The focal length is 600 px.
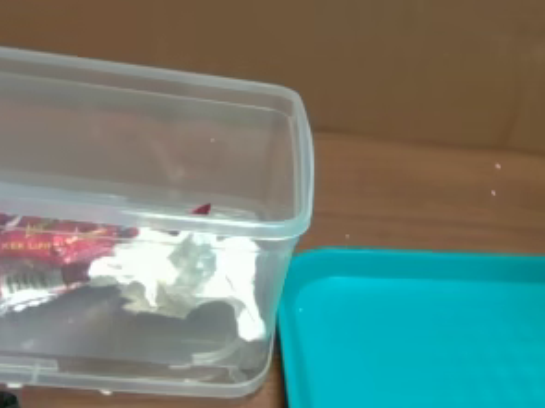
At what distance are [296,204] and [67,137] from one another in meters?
0.215

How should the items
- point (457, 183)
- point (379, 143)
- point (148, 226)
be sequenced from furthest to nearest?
point (379, 143) > point (457, 183) > point (148, 226)

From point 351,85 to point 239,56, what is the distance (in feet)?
0.377

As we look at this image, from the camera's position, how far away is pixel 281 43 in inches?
22.73

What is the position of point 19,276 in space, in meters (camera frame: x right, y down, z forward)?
(-0.113, 0.032, 0.278)

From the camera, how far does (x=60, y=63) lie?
39.8 cm

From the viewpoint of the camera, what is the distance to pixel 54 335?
0.297m

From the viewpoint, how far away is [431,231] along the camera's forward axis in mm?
477

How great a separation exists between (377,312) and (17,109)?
10.75 inches

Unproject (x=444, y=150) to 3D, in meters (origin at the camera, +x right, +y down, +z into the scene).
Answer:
(0.182, -0.057, 0.624)

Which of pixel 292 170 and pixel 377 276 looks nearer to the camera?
pixel 292 170

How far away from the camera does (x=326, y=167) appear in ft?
1.826

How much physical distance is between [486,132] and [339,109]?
16.5 cm

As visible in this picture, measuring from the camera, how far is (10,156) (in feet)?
1.414

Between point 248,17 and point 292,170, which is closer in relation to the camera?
point 292,170

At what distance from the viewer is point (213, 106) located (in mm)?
409

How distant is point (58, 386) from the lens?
29.9 cm

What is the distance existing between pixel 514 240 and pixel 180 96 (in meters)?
0.290

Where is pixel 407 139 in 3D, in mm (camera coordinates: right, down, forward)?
(145, -69, 633)

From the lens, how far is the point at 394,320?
374 mm

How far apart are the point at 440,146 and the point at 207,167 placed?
30.2 cm

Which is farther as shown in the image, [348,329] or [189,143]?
[189,143]

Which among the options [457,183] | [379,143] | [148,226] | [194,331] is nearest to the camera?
[148,226]
